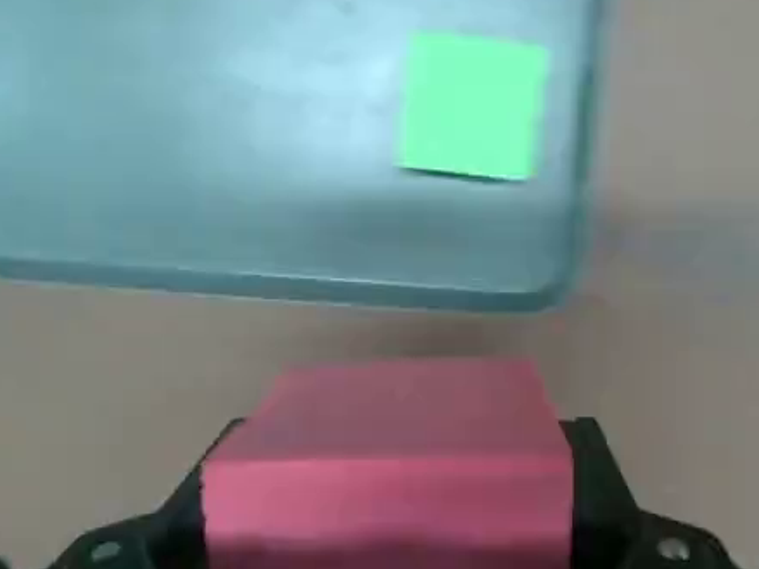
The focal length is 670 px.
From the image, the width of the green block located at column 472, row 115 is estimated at 6.0 cm.
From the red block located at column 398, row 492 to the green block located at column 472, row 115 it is 21.5 cm.
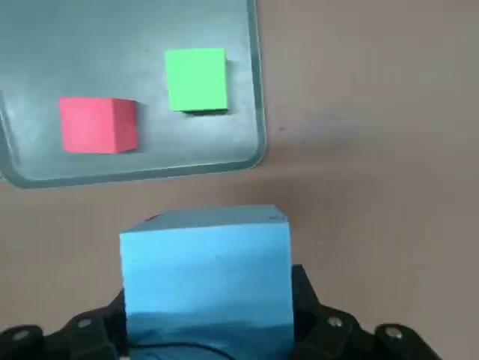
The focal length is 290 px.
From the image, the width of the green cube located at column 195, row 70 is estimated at 6.1 cm.
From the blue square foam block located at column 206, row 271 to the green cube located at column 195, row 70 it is 24.1 cm.
